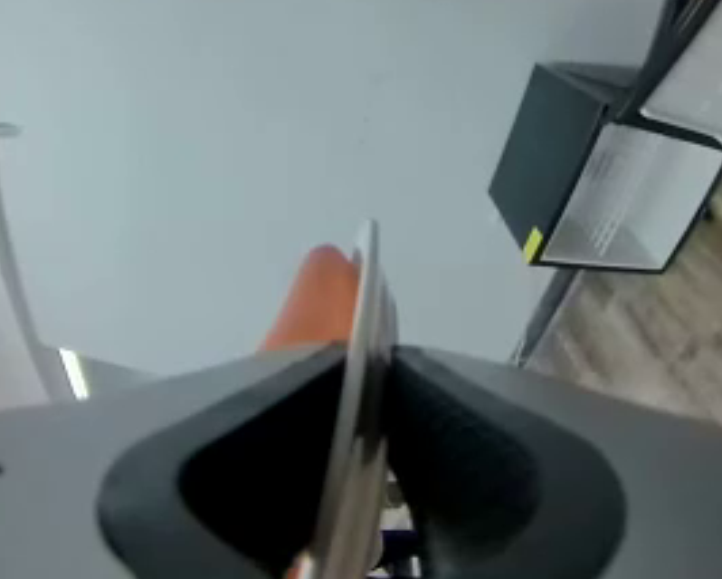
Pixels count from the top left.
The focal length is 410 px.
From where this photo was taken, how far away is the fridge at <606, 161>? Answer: Approx. 945 millimeters
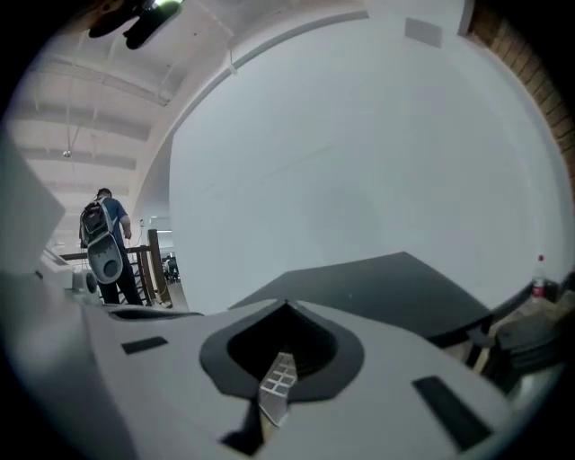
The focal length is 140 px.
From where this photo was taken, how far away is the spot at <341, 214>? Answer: Approx. 427 millimeters
